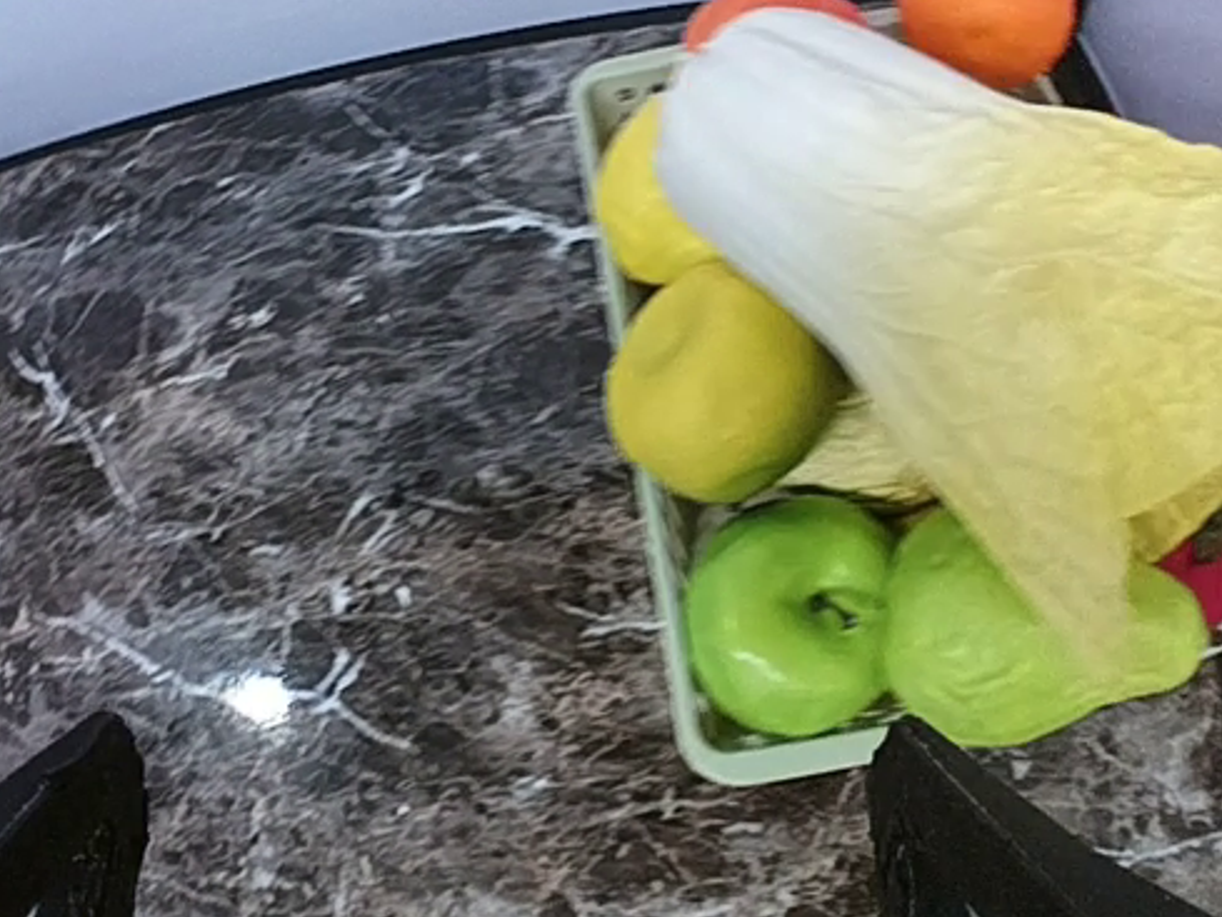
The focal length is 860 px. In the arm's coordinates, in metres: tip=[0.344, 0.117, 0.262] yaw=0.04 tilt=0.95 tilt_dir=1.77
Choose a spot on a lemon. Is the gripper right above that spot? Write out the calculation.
Lemon: at (723, 391)
Spot straight below the gripper: (652, 763)
Error right in the picture ≈ 0.035 m
Error up in the picture ≈ 0.100 m
Picture right, in the arm's axes = (cos(yaw), sin(yaw)) = (cos(0.04), sin(0.04)) = (0.999, 0.040)
Picture up, in the arm's axes = (-sin(yaw), cos(yaw)) = (-0.040, 0.999)
Move = error right × picture right + error up × picture up = 0.035 × (0.999, 0.040) + 0.100 × (-0.040, 0.999) = (0.031, 0.101) m
New position = tip + move = (0.344, 0.117) + (0.031, 0.101) = (0.375, 0.218) m
Distance to move = √(0.031² + 0.101²) = 0.106 m
Lined up (within 0.02 m)? 0.106 ≥ 0.02, so no
